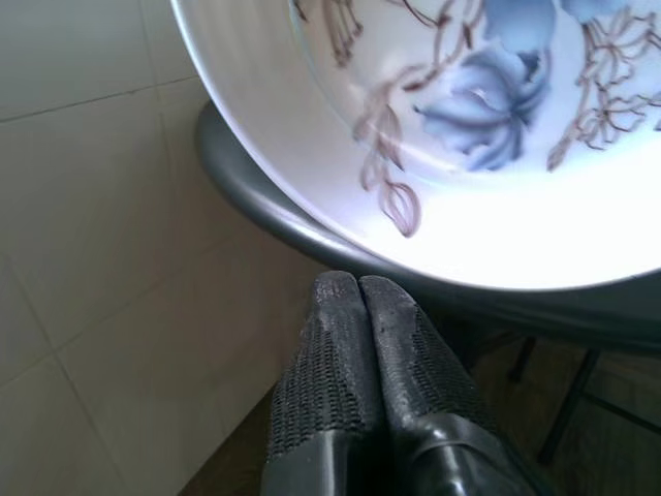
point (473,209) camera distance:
0.15 m
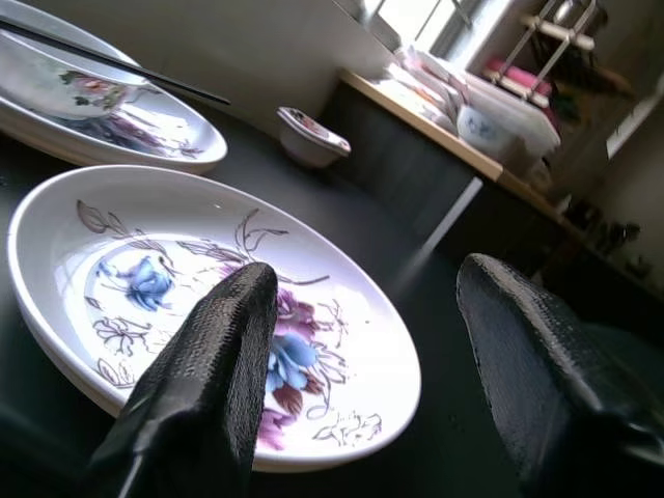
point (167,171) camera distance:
0.26 m
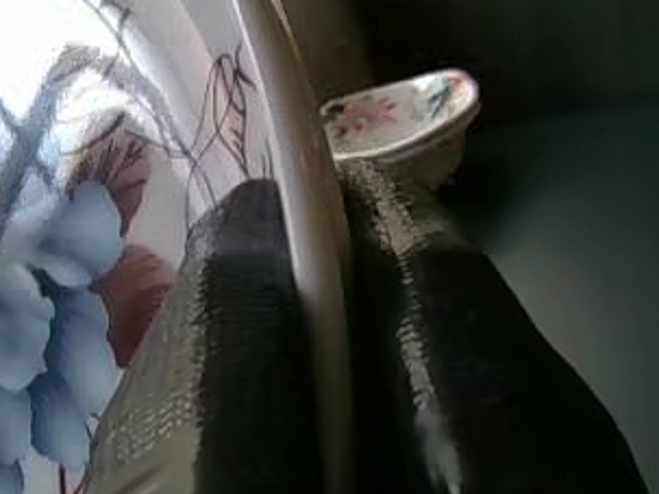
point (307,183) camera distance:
0.07 m
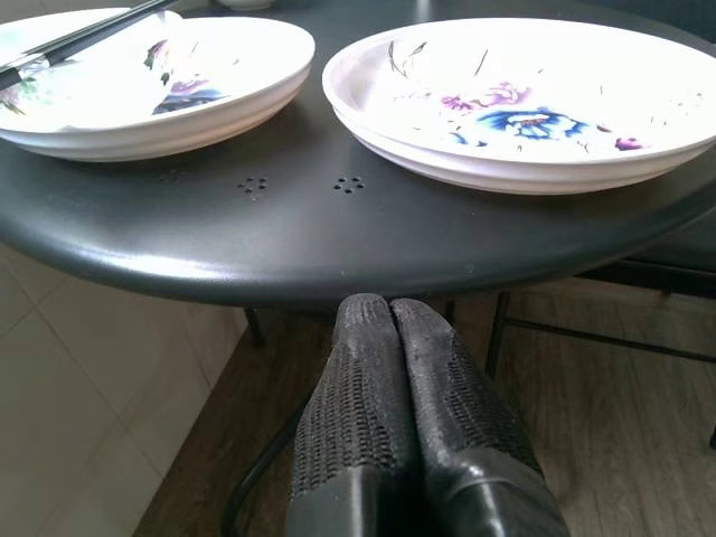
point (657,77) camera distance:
0.27 m
